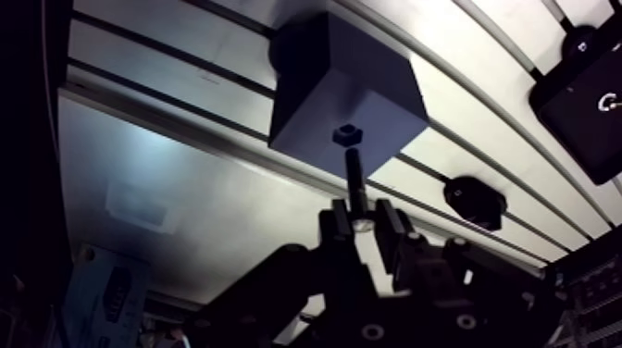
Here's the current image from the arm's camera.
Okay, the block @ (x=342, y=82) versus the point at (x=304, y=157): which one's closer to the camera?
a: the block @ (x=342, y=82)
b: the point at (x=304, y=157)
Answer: a
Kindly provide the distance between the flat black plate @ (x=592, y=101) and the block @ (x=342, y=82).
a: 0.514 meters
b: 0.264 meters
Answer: b
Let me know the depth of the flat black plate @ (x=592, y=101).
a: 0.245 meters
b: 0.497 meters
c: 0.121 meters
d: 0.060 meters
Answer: a
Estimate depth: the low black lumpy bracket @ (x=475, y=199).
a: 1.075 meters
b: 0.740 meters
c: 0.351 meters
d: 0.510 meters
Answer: c
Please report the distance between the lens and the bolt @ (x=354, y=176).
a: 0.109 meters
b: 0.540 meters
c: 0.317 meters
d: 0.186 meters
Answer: d
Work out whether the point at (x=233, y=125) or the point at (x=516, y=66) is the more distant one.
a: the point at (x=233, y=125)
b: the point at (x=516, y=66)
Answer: a
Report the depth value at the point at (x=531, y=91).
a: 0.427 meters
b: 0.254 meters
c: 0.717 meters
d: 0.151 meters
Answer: b
